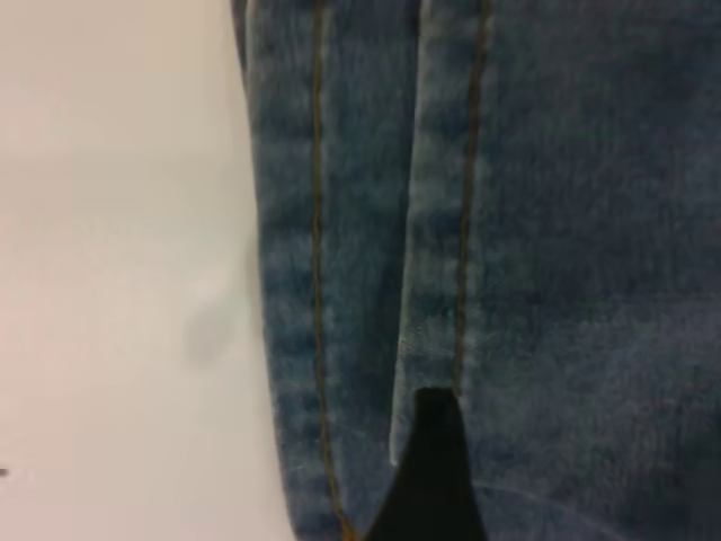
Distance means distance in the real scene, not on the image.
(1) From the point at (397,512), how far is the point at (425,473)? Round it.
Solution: about 0.01 m
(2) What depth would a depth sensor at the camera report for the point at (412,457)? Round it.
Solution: about 0.10 m
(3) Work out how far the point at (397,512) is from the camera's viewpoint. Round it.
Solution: about 0.09 m
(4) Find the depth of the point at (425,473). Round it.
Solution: about 0.10 m
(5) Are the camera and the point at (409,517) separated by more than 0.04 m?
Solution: yes
